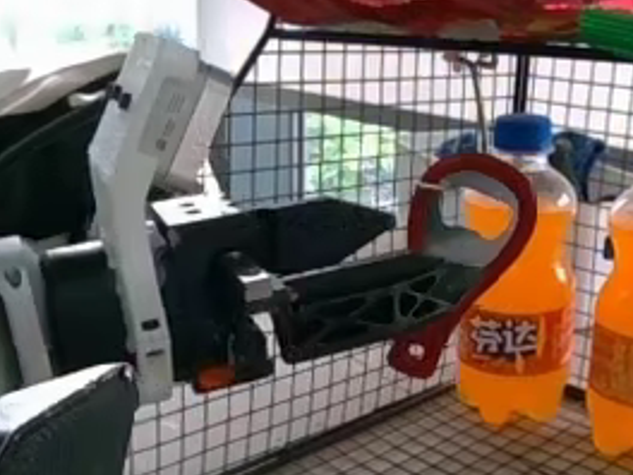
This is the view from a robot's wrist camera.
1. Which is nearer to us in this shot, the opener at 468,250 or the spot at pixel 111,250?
the spot at pixel 111,250
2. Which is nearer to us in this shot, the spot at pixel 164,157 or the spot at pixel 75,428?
the spot at pixel 75,428
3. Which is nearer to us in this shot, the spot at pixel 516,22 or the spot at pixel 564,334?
the spot at pixel 516,22
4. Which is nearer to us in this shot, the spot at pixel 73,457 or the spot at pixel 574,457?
the spot at pixel 73,457
